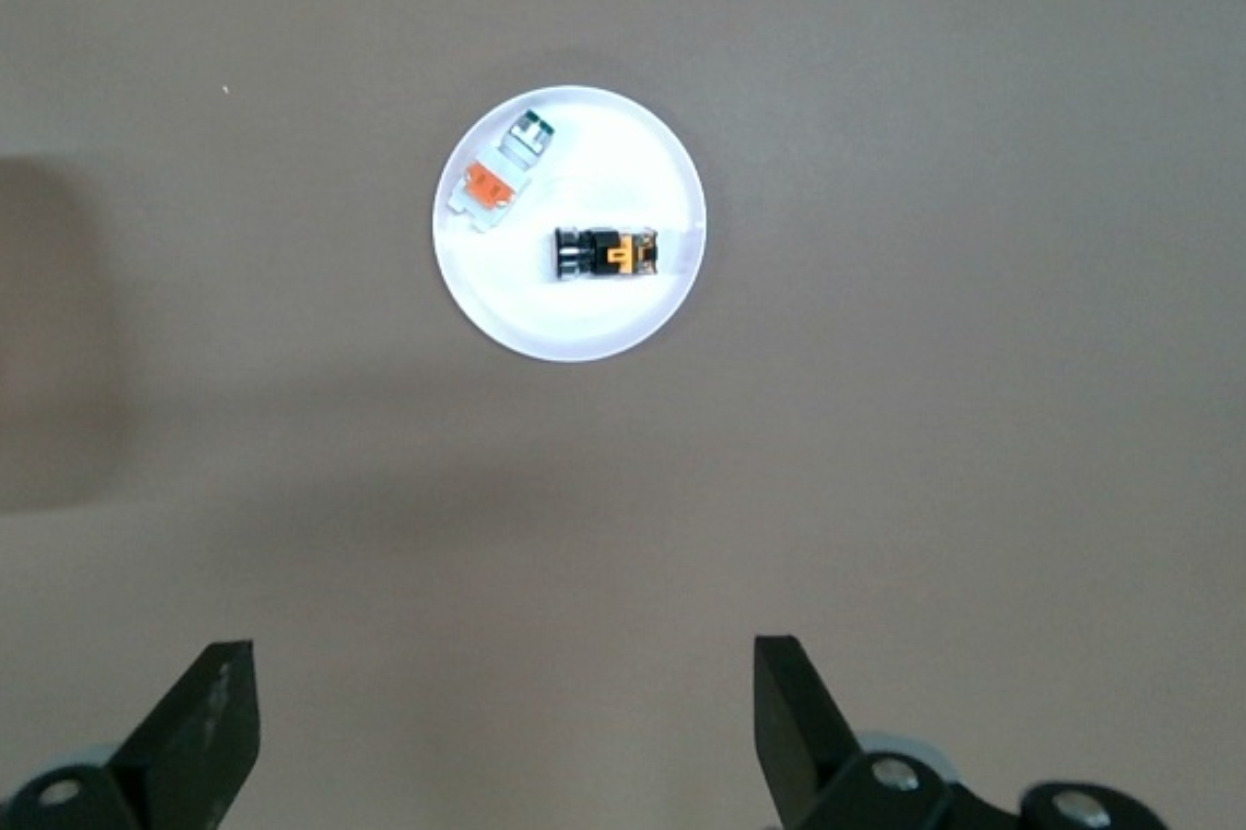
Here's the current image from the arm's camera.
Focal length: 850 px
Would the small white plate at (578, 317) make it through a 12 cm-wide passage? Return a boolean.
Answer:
false
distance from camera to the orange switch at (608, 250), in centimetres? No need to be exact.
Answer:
55 cm
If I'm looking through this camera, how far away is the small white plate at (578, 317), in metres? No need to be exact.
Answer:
0.59 m
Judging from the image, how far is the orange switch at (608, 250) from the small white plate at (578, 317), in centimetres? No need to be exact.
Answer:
6 cm
